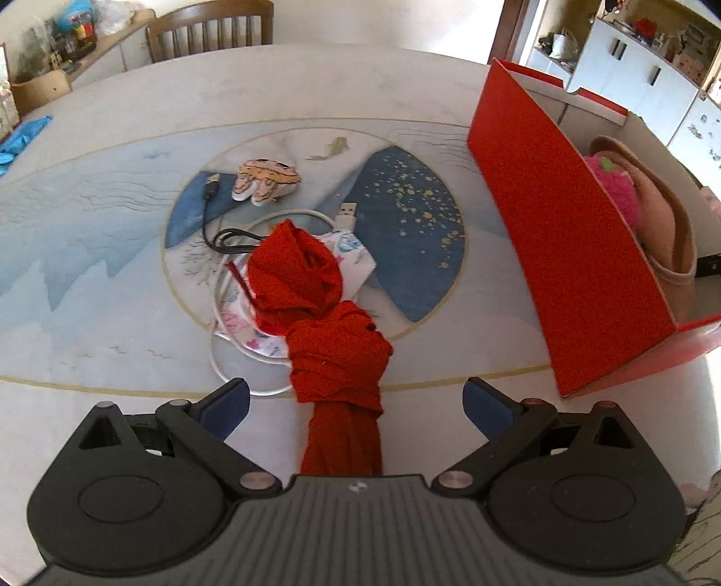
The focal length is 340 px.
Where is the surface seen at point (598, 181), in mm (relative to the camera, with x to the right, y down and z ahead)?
(138, -68, 149)

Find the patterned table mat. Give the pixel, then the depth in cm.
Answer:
(90, 252), 22.8 cm

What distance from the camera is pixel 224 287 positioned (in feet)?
0.72

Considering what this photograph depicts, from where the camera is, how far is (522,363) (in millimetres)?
212

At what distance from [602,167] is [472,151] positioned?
0.496ft

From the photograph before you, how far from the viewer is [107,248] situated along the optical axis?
0.758 ft

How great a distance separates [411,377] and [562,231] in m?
0.14

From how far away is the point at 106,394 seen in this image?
0.570 ft

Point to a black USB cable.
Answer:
[210,190]

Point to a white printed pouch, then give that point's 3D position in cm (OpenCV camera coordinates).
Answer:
(352, 259), at (-0.3, -2.7, 22.0)

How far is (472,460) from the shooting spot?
0.07 metres

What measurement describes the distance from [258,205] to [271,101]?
212mm

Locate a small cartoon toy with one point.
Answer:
(267, 178)

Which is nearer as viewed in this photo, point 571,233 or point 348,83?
point 571,233

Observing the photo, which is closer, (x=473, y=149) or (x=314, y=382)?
(x=314, y=382)

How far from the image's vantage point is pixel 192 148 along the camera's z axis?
30.0cm

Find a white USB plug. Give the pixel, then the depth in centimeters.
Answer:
(347, 211), 24.4 centimeters

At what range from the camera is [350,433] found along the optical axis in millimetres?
133

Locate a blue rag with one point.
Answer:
(22, 135)

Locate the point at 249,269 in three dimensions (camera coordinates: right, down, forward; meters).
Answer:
(-0.058, -0.017, 0.177)

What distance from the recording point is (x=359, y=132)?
32.7 cm

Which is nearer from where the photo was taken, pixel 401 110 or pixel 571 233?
pixel 571 233

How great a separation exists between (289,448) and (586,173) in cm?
23.7
